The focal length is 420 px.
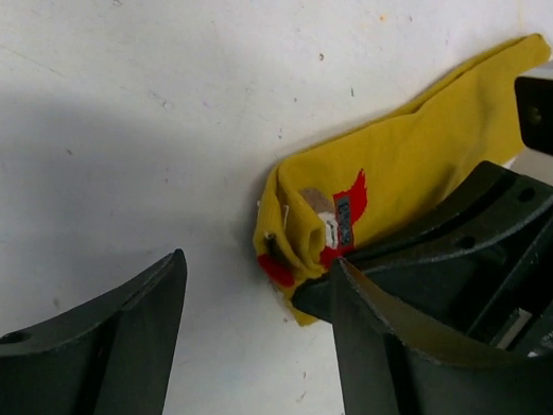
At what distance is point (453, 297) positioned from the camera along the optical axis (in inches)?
7.77

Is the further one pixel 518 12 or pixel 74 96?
pixel 518 12

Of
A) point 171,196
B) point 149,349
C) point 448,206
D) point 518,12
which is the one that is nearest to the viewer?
point 149,349

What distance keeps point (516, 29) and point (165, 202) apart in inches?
10.49

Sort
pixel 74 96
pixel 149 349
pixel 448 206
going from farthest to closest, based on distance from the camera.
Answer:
pixel 448 206 → pixel 74 96 → pixel 149 349

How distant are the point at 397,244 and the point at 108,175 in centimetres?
13.4

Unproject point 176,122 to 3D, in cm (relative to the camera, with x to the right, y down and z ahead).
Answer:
(-3.6, -3.0, 14.9)

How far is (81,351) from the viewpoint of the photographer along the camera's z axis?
0.07 meters

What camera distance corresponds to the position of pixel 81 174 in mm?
133

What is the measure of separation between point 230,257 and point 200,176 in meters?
0.04

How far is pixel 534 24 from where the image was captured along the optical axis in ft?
0.96

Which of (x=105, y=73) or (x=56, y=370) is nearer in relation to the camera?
(x=56, y=370)

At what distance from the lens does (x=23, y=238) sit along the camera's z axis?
12.7cm

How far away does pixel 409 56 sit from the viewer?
0.717 feet

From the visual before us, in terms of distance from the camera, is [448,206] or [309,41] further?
[448,206]

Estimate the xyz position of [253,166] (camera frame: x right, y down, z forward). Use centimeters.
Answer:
(-1.0, -1.7, 17.4)

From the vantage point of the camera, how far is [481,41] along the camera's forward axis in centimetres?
25.7

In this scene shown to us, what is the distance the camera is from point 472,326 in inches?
7.48

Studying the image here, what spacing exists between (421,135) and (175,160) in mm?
134

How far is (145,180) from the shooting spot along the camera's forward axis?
147 mm

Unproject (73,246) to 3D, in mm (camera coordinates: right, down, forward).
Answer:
(-67, 13, 137)

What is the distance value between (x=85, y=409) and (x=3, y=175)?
0.264ft

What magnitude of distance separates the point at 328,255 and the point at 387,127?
6.9cm
